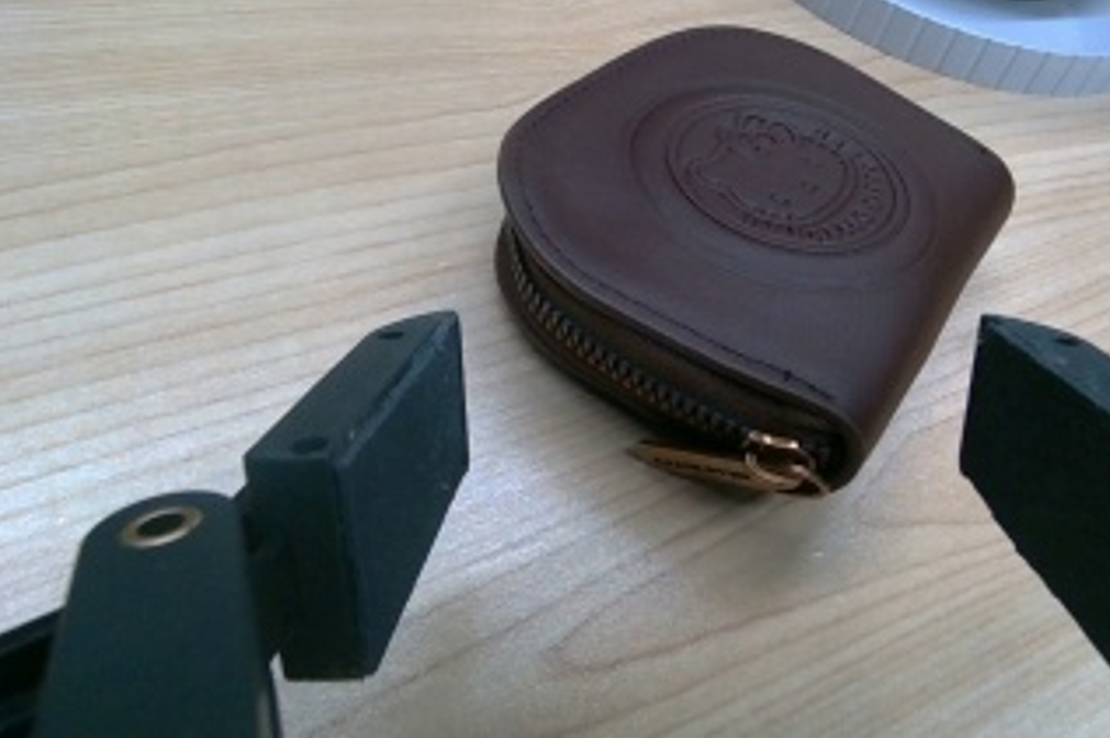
[request] Before I pick it up, is the brown zip pouch wider than 20 centimeters?
[reply] Nope
